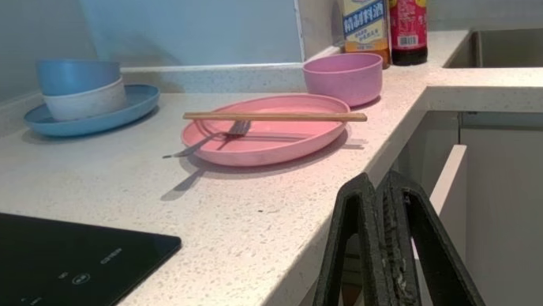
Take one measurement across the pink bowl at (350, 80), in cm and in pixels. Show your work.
Actual size ≈ 10.6 cm
Endpoints: (305, 80), (381, 80)
Apparent size = 381 - 305 = 76 px
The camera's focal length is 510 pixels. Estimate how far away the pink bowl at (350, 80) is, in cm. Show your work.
Distance from the camera = focal length × actual size / apparent size = 510 × 10.6 / 76 = 71.1 cm
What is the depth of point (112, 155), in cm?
63.8
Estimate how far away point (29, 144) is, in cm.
70.9
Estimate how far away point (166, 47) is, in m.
0.880
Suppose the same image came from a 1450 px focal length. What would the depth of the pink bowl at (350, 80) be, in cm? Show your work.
Distance from the camera = focal length × actual size / apparent size = 1450 × 10.6 / 76 = 202.2 cm
